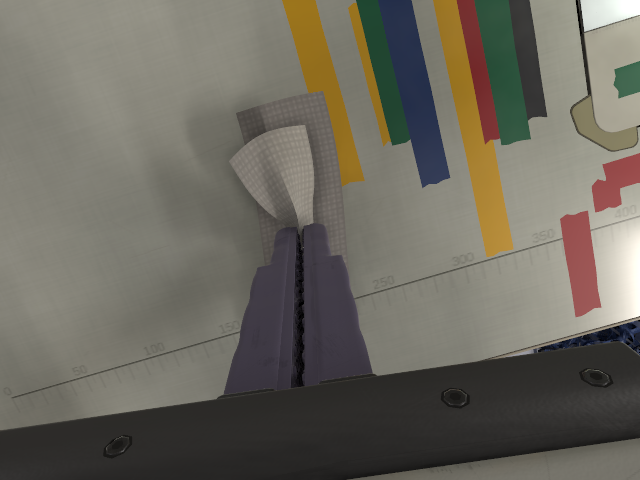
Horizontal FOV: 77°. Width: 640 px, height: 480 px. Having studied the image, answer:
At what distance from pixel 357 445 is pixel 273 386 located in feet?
0.12

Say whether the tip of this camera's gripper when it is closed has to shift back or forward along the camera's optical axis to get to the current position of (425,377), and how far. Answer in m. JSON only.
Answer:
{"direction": "back", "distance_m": 0.133}

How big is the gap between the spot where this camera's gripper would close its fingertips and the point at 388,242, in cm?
6.0

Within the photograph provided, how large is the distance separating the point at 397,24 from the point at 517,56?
2.68 inches

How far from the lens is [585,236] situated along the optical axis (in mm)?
245

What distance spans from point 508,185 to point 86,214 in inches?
9.68

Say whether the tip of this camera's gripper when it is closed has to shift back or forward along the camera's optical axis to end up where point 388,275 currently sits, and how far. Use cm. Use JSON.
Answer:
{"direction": "forward", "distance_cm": 4.0}

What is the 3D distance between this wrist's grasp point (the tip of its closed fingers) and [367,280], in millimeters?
59

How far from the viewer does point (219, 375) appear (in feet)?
0.86

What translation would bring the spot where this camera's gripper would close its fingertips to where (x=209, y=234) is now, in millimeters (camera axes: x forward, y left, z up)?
(31, 57, 7)

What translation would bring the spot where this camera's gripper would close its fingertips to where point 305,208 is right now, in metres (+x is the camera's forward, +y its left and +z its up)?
(0.002, -0.001, 0.020)

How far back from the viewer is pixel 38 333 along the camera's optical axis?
0.25m

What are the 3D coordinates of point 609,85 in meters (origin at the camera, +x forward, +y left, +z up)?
(0.224, -0.160, 0.085)

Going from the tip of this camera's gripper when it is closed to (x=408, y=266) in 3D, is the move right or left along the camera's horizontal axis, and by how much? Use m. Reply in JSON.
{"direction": "right", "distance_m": 0.062}

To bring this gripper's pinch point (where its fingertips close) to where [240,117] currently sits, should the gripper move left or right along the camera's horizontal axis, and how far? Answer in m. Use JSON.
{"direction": "left", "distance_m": 0.036}

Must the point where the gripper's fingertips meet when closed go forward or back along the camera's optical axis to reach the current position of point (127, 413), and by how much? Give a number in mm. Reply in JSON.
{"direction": "back", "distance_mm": 131}

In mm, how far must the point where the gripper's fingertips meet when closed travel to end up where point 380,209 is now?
57

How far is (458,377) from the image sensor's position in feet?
0.24

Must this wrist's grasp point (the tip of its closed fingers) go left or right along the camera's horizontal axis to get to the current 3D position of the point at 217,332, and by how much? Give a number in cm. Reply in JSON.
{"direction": "left", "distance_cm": 5.6}

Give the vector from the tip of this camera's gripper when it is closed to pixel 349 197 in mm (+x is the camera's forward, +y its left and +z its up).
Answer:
(28, -25, 29)
